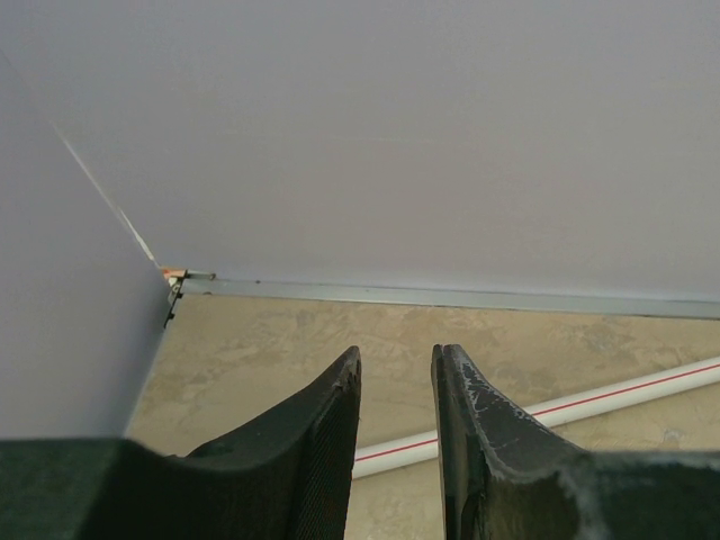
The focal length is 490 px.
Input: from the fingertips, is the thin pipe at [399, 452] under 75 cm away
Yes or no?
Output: Yes
